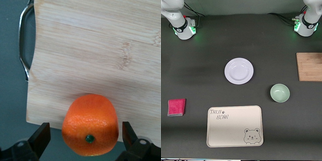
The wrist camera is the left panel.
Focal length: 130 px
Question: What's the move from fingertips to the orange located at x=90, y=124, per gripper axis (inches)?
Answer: right by 0.2, up by 0.9 and back by 1.2

